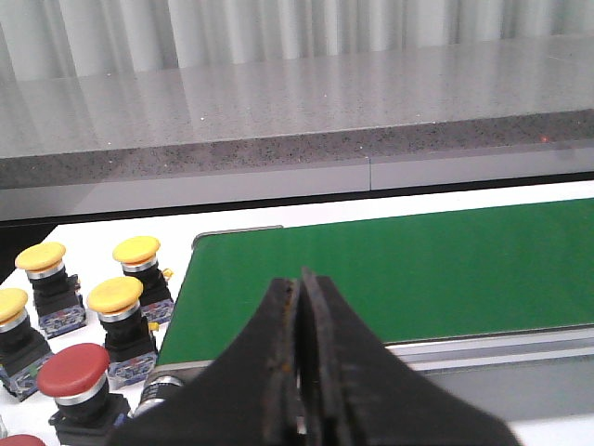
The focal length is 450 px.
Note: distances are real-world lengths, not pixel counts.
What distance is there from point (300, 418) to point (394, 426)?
42 millimetres

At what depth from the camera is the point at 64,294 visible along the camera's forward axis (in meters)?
0.400

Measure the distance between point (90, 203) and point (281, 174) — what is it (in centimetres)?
25.7

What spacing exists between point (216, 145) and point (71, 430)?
0.361 m

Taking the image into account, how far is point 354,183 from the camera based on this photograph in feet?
1.985

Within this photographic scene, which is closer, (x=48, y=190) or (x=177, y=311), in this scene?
(x=177, y=311)

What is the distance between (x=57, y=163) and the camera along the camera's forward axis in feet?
1.891

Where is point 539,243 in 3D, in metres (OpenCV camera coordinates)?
(0.182, 0.031, 0.345)

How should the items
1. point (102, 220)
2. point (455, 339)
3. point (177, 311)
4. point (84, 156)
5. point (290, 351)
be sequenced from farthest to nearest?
point (102, 220) > point (84, 156) > point (177, 311) > point (455, 339) > point (290, 351)

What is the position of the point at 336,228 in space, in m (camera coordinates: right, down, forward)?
(0.034, 0.022, 0.395)

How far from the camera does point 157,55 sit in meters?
1.003

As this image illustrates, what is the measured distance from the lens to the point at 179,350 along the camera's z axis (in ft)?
0.907

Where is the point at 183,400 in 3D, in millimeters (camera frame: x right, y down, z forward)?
(-15, 27, 62)

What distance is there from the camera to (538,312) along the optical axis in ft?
0.915

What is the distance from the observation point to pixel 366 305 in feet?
0.982

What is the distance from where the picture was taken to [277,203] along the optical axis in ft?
2.016

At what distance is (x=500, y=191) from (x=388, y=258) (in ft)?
1.021

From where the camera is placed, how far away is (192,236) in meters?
0.550

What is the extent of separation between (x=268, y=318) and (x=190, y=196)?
1.759 ft

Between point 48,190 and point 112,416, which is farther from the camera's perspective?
point 48,190

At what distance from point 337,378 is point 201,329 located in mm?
240

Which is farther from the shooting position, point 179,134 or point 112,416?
point 179,134

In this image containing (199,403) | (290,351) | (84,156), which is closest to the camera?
(199,403)
